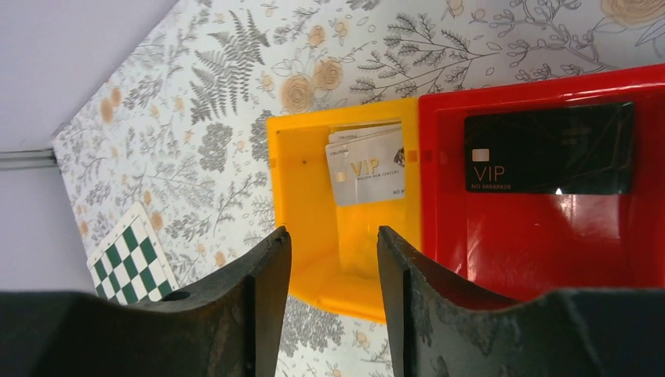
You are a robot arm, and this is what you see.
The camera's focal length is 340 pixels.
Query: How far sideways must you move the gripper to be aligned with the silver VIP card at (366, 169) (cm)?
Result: right 2.7
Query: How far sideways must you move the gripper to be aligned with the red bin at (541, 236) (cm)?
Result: right 14.6
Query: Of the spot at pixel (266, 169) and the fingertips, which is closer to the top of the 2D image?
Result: the spot at pixel (266, 169)
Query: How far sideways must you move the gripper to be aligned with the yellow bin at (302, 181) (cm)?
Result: left 2.7
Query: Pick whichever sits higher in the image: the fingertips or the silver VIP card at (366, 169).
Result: the silver VIP card at (366, 169)
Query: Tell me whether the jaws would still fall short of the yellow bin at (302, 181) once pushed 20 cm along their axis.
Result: no
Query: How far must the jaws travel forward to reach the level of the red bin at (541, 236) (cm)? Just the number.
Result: 4.7
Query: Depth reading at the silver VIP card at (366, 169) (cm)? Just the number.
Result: 29.2
